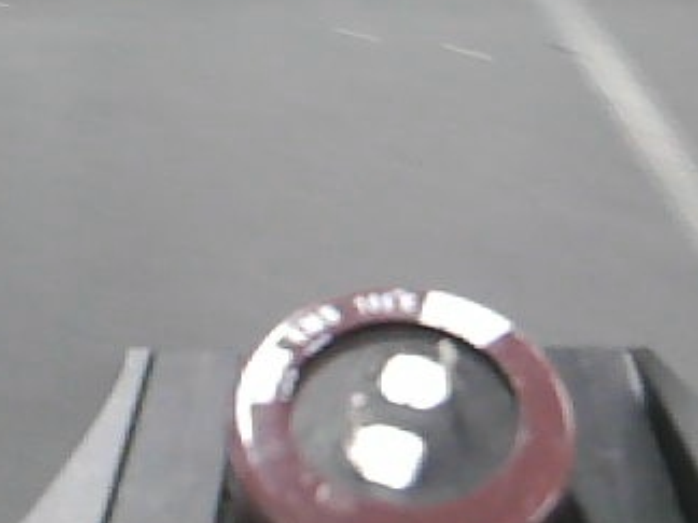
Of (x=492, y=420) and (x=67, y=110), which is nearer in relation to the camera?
(x=492, y=420)

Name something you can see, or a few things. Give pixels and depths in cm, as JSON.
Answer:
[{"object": "dark maroon cylindrical capacitor", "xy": [399, 457], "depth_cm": 9.6}]

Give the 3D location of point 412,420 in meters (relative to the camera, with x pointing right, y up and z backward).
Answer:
(0.006, -0.014, -0.099)

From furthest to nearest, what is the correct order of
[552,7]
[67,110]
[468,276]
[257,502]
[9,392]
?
1. [552,7]
2. [67,110]
3. [468,276]
4. [9,392]
5. [257,502]

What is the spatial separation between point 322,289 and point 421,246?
74 millimetres

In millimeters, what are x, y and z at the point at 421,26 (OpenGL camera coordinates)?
(60, 196, -871)

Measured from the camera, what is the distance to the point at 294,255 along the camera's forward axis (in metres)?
0.636

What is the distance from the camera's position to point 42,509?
9.4cm

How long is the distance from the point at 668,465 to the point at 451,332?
0.023 m

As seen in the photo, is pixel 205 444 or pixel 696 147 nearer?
pixel 205 444

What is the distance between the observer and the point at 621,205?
2.288ft

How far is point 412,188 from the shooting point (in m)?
0.695

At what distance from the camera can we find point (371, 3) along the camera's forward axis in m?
0.899

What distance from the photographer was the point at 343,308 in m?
0.108

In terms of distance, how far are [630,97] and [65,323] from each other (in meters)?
0.461

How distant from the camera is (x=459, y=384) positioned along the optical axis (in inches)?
3.99

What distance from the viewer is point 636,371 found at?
4.28 inches

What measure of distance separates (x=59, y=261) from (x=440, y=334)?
54.1 cm
